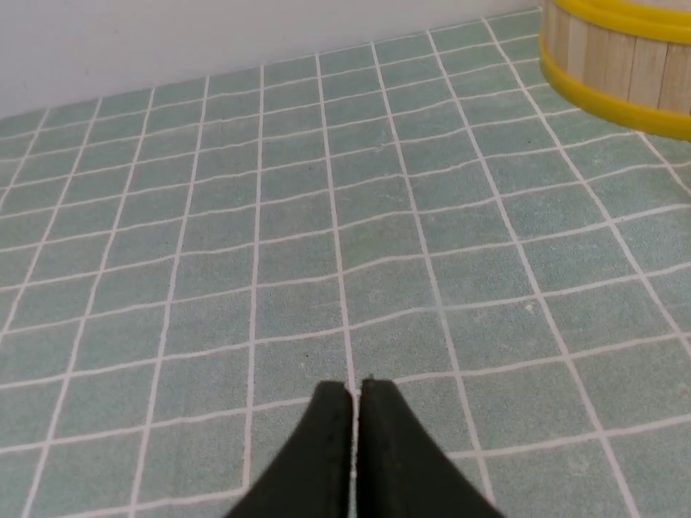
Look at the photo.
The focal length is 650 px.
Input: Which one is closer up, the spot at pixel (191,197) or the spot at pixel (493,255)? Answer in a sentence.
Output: The nearer one is the spot at pixel (493,255).
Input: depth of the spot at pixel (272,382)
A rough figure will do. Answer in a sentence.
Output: I'd say 0.30 metres.
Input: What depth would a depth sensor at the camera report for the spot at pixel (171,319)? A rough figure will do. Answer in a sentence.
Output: I'd say 0.34 metres.
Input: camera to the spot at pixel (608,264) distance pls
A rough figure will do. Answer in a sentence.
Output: The spot at pixel (608,264) sits about 0.32 metres away.
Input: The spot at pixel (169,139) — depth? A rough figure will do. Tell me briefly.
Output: About 0.50 metres.
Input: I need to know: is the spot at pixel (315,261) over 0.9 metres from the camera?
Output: Nope
